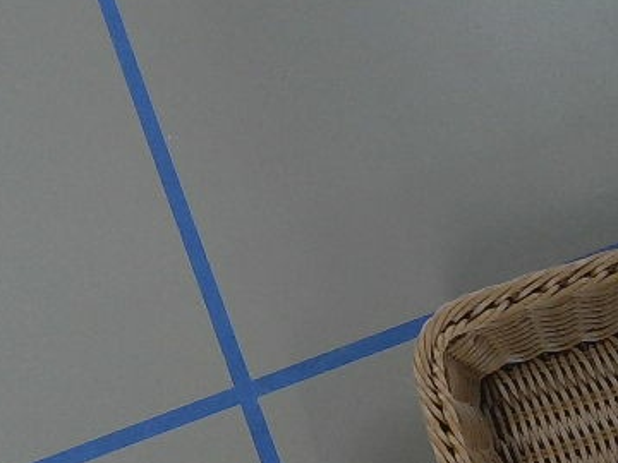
| the spot at pixel column 438, row 336 range from camera (cm) | 37.3 |
| 3D distance between the spot at pixel column 445, row 127 and the spot at pixel column 366, row 333 (cm) | 13.2 |
| estimated depth of the spot at pixel column 586, row 172 (cm) | 46.8 |
